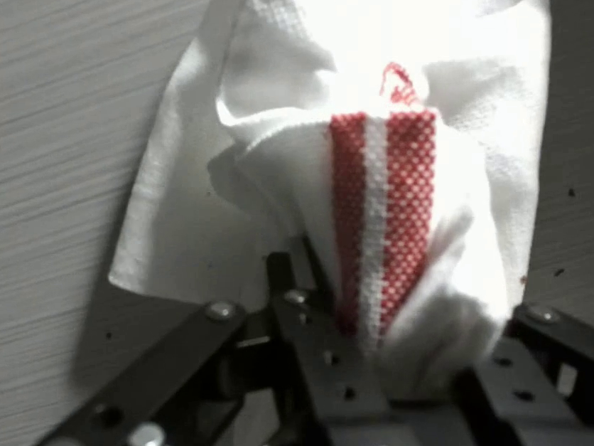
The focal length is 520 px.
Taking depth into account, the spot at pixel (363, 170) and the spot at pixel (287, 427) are 2 inches apart.
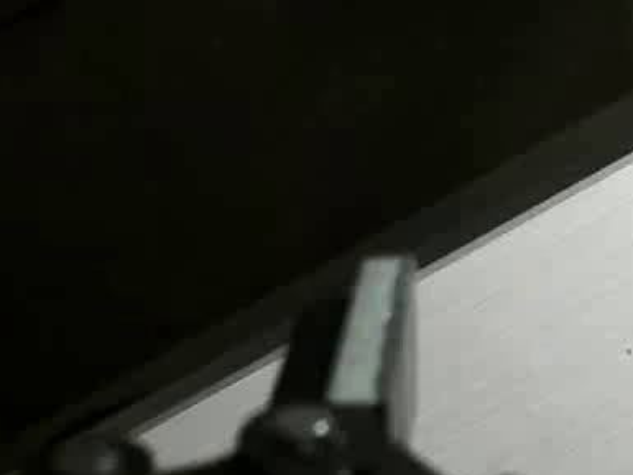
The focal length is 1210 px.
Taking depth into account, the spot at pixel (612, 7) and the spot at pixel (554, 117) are 6 inches apart.
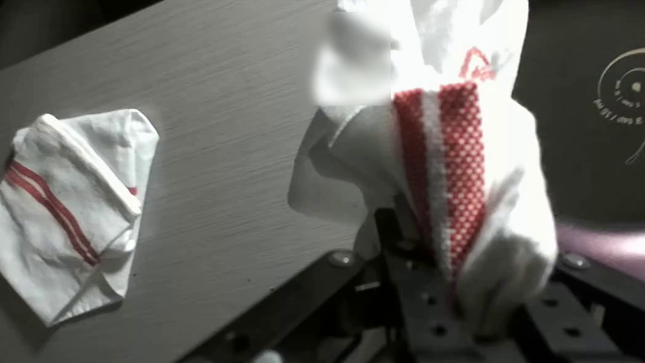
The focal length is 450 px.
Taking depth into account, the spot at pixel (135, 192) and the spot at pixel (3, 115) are 7 inches apart.
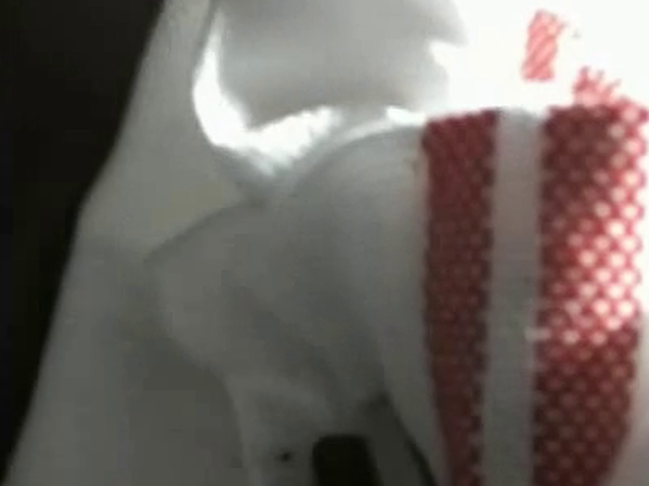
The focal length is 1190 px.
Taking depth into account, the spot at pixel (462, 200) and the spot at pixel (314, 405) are 2 inches apart.
